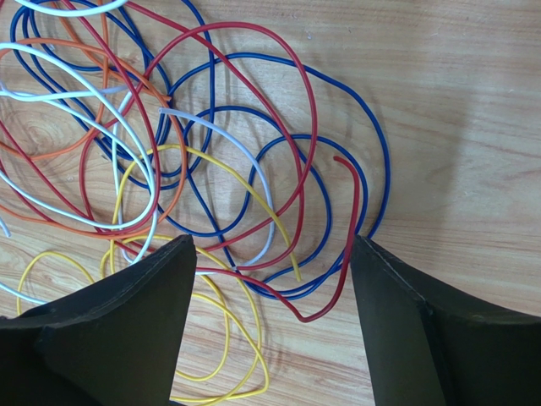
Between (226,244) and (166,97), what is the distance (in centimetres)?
7.2

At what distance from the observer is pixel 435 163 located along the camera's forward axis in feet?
0.455

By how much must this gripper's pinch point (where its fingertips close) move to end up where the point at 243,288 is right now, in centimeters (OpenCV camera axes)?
(-1.4, 2.5, 2.8)

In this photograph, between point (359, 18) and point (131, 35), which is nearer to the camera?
point (359, 18)

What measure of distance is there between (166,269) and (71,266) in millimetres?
140

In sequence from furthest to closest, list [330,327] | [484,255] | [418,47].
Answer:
[330,327] → [484,255] → [418,47]

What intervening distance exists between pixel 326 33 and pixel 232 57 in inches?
1.51

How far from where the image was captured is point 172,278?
0.117 meters

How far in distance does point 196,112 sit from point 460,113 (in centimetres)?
10.5

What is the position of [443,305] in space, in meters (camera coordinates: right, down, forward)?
(0.036, 0.021, 0.074)

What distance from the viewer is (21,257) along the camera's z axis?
0.747 ft

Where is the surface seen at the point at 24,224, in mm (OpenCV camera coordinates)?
(-146, 13, 216)

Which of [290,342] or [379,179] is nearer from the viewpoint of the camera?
[379,179]

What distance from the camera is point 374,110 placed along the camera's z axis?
138mm

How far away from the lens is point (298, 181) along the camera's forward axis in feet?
0.499

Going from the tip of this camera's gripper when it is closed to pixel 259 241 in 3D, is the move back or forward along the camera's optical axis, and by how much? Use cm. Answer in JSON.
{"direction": "forward", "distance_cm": 2.4}

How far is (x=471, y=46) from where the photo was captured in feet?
0.399

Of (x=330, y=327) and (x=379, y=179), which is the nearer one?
(x=379, y=179)

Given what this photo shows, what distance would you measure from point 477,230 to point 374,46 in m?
0.082

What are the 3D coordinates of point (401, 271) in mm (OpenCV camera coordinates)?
(36, 19, 100)

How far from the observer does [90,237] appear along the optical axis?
0.204 metres

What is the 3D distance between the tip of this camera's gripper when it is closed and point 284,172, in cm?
3.1

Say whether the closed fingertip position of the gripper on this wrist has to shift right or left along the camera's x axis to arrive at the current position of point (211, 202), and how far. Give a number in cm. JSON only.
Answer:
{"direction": "left", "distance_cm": 2.8}

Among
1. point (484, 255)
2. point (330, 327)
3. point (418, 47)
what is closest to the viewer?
point (418, 47)

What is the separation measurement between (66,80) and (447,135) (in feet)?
0.555

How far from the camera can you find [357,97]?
0.134 meters

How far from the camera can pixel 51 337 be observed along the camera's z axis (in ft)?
0.181
